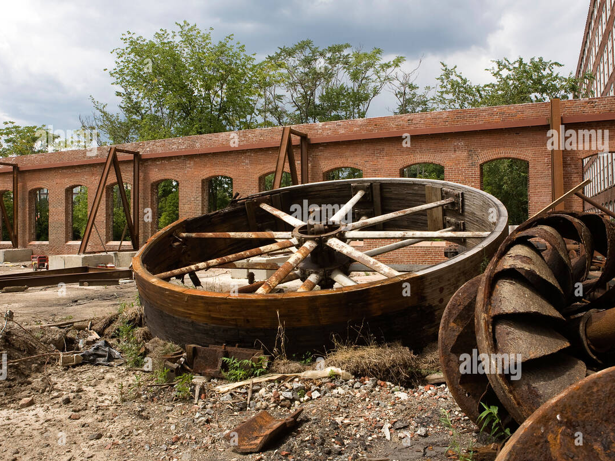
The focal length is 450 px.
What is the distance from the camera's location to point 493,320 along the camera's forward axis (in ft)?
6.83

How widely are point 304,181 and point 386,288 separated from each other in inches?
477

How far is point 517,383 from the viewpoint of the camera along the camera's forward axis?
6.29ft

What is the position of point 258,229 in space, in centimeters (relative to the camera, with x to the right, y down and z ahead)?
(-85, -2, 781)

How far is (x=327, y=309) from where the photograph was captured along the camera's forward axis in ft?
12.9

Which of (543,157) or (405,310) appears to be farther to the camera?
(543,157)

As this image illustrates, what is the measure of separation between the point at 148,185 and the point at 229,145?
4453mm

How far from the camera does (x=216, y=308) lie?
414 cm

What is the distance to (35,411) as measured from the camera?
3.59 metres

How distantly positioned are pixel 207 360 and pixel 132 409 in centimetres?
80

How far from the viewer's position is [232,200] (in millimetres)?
7353

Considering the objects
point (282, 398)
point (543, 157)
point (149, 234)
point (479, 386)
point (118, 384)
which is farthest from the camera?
point (149, 234)

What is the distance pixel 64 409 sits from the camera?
143 inches

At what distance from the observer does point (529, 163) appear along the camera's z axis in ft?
44.4

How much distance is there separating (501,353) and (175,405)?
2679 millimetres

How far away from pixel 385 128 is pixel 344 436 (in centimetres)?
1326

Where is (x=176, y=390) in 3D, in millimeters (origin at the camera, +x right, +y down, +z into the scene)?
(-1126, 1375, 3861)

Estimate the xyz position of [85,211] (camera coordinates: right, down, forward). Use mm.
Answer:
(-14381, -1219, 29731)

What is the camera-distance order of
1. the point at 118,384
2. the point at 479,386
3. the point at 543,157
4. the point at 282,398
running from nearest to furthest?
the point at 479,386 < the point at 282,398 < the point at 118,384 < the point at 543,157

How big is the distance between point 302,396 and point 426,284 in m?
1.50

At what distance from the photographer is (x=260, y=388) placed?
373 cm

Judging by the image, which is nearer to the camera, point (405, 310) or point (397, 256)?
point (405, 310)
